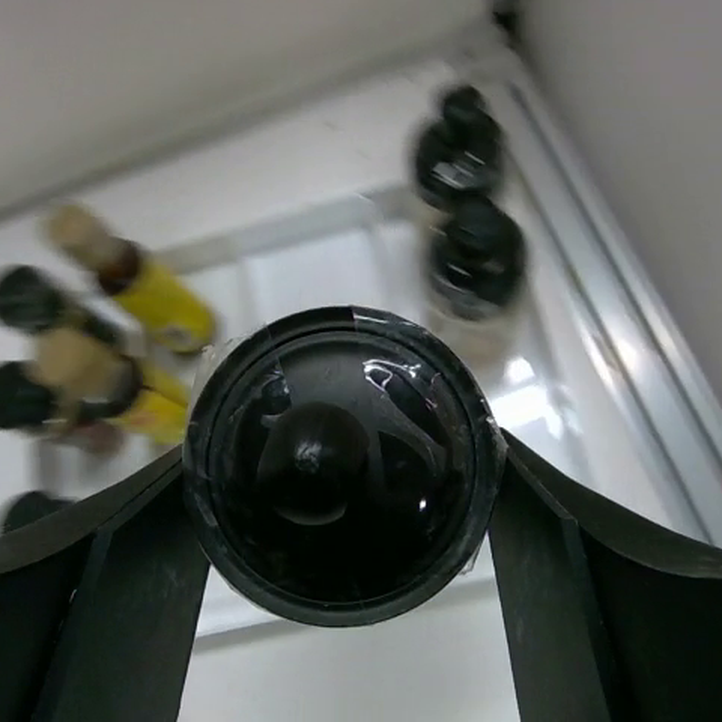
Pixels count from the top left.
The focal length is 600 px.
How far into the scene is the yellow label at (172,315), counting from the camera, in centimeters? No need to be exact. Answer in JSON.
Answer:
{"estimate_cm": 38}
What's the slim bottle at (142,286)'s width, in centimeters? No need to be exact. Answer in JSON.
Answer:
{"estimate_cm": 3}
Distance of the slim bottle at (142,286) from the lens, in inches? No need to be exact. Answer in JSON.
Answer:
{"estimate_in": 13}
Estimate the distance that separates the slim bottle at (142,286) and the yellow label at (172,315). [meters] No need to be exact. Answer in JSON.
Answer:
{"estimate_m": 0.04}
